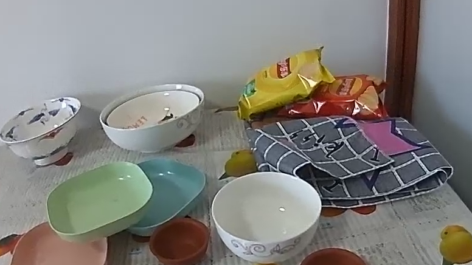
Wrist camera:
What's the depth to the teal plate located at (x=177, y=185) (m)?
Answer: 0.552m
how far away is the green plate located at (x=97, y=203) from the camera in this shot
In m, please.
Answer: 0.482m
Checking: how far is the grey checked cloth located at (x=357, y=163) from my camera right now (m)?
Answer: 0.535m
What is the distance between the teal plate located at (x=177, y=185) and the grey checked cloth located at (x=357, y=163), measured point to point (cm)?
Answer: 26.7cm
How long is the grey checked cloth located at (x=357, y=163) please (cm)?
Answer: 26.9cm
